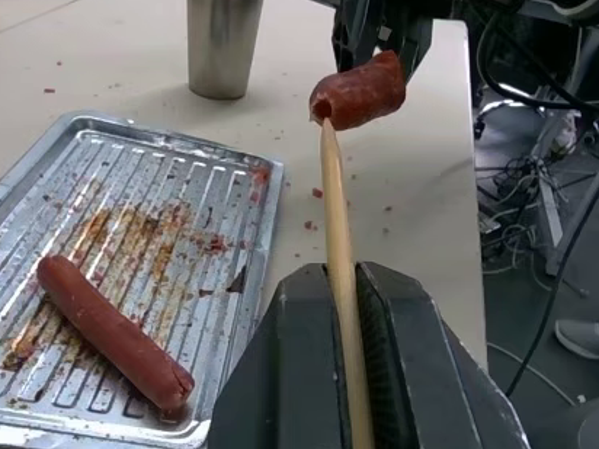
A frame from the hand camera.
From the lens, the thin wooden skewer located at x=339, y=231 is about 107 millimeters away.
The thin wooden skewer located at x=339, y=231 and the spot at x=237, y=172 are 257 millimeters apart.
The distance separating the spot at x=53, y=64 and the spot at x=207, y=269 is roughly 284 millimeters.
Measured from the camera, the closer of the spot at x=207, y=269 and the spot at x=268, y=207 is the spot at x=207, y=269.
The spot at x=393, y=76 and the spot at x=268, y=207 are 153 millimeters apart.
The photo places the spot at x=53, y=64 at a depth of 462 millimeters.
